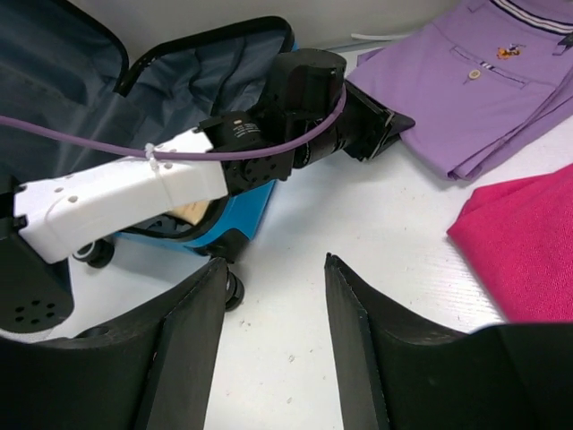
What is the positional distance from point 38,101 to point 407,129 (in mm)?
723

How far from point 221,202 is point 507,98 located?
0.38 metres

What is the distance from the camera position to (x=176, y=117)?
2.521 ft

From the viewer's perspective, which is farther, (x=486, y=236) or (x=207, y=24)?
(x=207, y=24)

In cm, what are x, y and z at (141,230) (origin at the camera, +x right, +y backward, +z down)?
(-20.1, -48.6, 1.8)

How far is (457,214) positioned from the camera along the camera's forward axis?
0.42 m

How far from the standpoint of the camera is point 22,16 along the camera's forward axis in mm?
680

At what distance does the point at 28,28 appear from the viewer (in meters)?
0.69

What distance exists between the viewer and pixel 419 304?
39.4 centimetres

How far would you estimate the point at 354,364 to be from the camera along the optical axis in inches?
3.37

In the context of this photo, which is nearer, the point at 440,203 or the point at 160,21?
the point at 440,203

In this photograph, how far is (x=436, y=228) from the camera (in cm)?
42.5

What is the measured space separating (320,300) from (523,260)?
226 mm

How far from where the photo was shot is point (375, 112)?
422mm

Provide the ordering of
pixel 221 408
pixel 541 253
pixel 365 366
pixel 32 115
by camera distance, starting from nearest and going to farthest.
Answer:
1. pixel 365 366
2. pixel 541 253
3. pixel 221 408
4. pixel 32 115

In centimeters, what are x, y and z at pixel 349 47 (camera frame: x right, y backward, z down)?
(11.6, -66.2, -31.9)

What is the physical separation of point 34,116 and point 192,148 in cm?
58.4
